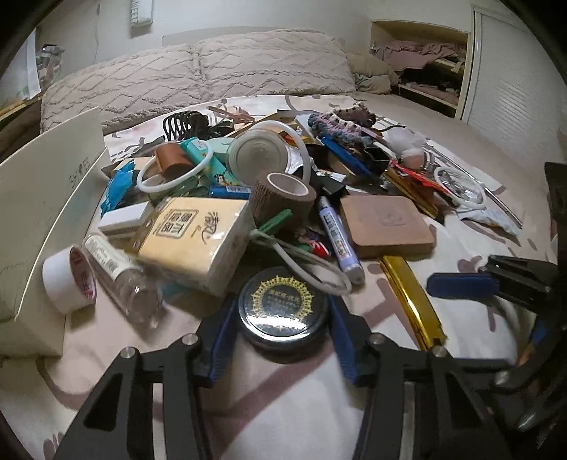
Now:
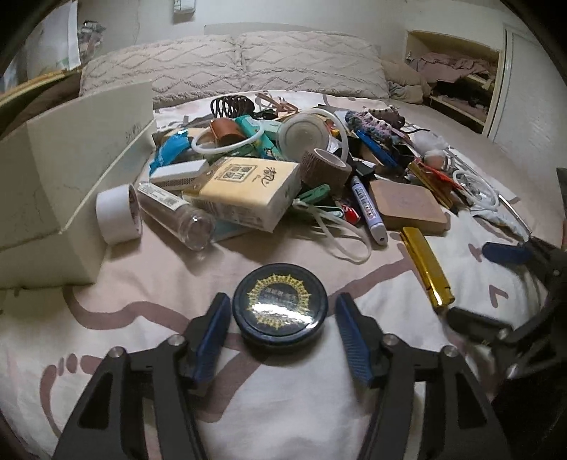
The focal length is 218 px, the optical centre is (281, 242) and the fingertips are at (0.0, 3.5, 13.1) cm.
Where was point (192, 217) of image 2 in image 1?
[134, 287]
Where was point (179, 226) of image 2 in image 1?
[122, 297]
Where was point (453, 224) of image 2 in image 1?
[440, 237]
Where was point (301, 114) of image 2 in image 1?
[252, 129]
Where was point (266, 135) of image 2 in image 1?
[216, 158]
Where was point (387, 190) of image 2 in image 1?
[361, 210]
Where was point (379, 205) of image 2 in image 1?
[353, 233]
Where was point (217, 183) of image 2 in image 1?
[155, 240]
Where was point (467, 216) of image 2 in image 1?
[455, 221]
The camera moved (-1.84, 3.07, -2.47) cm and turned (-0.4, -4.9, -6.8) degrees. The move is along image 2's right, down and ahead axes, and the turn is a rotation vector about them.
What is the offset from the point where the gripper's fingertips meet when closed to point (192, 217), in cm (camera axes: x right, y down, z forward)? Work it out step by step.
Same point in image 1: (134, 287)
Lens distortion: too large to triangulate
Depth ≈ 12.7 cm
Right of the camera ≈ -5.5 cm
Down from the camera ≈ -1.6 cm
From the fingertips = (right, down, depth) − fingertips = (-5.5, -1.6, 12.7) − (0.0, 3.5, 13.1) = (-5.5, -5.1, -0.4) cm
Would closing now pinch that exact spot? no
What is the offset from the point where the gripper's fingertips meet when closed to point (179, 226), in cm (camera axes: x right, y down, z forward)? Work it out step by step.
Same point in image 1: (122, 297)
Lens distortion: too large to triangulate
Depth ≈ 12.5 cm
Right of the camera ≈ -6.3 cm
Down from the camera ≈ -1.0 cm
From the fingertips = (right, down, depth) − fingertips = (-6.3, -1.0, 12.5) − (0.0, 3.5, 13.1) = (-6.3, -4.5, -0.6) cm
Would closing now pinch that exact spot? no
